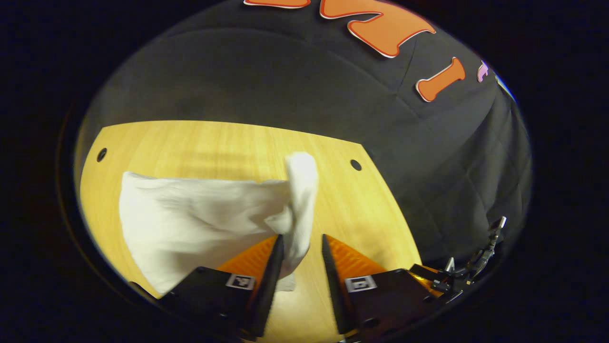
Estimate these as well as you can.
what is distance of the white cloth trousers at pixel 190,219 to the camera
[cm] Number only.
19.4
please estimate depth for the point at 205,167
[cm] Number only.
31.9
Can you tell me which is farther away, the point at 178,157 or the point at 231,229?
point at 178,157
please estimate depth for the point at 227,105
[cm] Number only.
29.9
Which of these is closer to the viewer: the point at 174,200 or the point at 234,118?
point at 174,200
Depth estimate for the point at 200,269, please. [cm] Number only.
5.7
